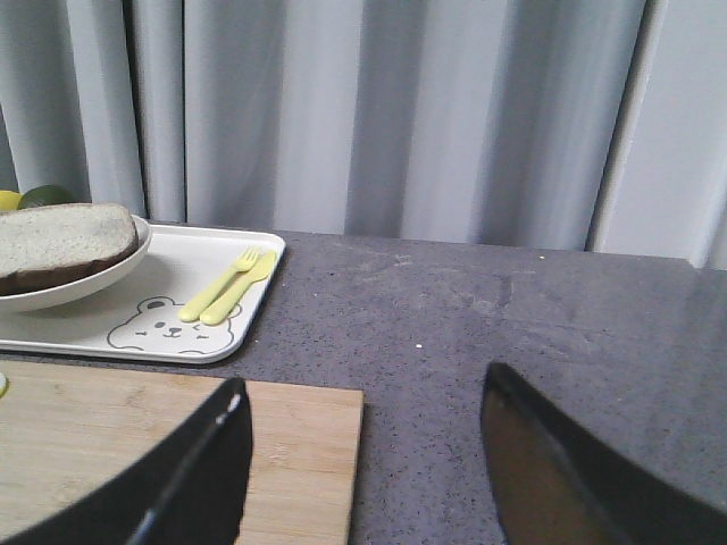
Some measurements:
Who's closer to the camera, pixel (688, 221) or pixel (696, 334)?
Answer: pixel (696, 334)
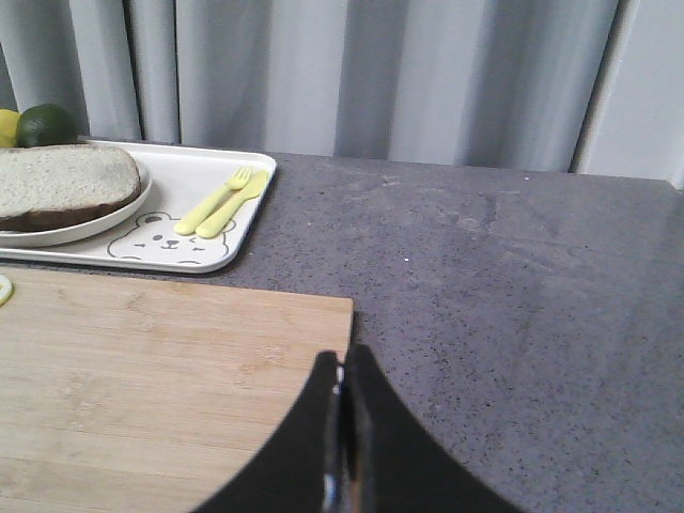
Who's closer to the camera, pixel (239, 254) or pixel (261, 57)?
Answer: pixel (239, 254)
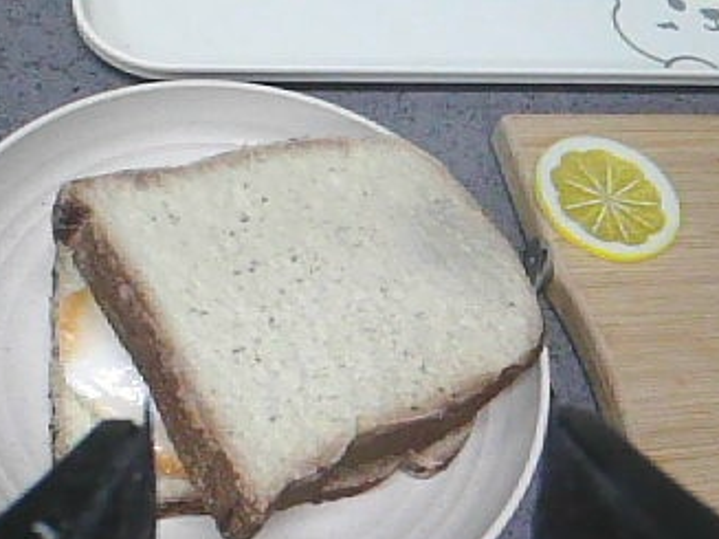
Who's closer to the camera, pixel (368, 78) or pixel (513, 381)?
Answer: pixel (513, 381)
